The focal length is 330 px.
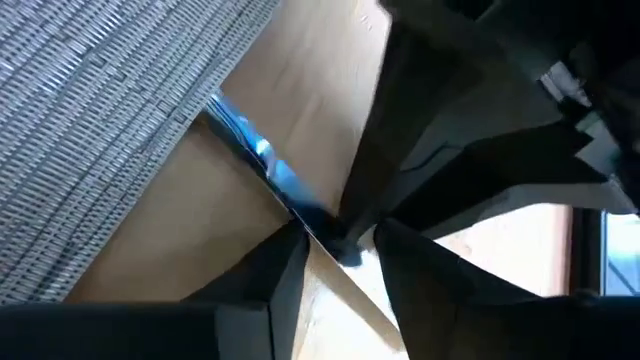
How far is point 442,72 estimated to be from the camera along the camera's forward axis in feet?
0.25

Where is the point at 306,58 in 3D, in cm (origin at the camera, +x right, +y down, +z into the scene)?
(-0.5, -4.5, 11.9)

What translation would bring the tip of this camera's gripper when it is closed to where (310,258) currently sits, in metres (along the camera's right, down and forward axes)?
(-0.014, 0.008, 0.003)

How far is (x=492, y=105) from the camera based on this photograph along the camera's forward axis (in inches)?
3.08

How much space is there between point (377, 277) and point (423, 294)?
0.209 ft

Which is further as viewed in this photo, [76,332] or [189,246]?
[189,246]

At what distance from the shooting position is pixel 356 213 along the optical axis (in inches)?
4.25

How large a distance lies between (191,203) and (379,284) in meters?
0.08

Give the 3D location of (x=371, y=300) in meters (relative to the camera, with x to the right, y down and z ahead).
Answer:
(0.021, 0.048, 0.130)

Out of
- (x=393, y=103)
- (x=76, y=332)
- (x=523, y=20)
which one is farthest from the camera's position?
(x=393, y=103)

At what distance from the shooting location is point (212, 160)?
9.4 centimetres

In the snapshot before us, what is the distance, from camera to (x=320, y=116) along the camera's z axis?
4.74 inches

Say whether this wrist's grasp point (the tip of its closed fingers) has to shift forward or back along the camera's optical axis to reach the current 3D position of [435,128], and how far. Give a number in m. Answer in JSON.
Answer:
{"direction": "back", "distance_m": 0.026}

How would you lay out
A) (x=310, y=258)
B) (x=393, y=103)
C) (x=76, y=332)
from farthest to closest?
(x=310, y=258)
(x=393, y=103)
(x=76, y=332)

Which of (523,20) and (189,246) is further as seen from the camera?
(189,246)

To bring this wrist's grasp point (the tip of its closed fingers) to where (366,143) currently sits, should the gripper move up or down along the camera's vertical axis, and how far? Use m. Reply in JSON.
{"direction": "up", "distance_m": 0.030}

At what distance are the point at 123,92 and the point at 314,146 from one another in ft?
0.20

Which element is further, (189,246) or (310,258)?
(310,258)

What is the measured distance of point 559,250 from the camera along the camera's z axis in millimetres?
271

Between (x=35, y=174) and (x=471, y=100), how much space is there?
0.10m

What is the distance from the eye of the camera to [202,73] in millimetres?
92

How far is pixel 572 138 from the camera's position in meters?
0.09

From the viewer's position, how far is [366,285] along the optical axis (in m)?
0.13

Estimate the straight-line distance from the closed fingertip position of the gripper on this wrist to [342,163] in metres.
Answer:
0.03

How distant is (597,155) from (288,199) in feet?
0.30

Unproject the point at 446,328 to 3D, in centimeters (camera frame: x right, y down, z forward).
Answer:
(2.4, 2.8, 6.1)
